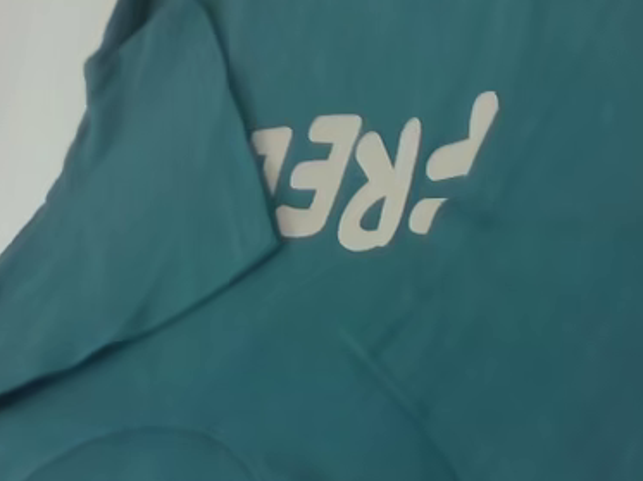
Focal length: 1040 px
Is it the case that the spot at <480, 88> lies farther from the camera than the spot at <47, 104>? No.
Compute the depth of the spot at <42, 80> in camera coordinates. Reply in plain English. Estimated at 74 cm.
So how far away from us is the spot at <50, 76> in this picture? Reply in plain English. It's 72 cm away.
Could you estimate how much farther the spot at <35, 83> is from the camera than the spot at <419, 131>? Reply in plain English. Something like 37 cm.
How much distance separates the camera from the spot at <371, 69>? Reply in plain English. Maybe 41 cm.
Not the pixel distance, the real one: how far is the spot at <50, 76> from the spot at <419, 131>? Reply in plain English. Straight line: 41 cm.
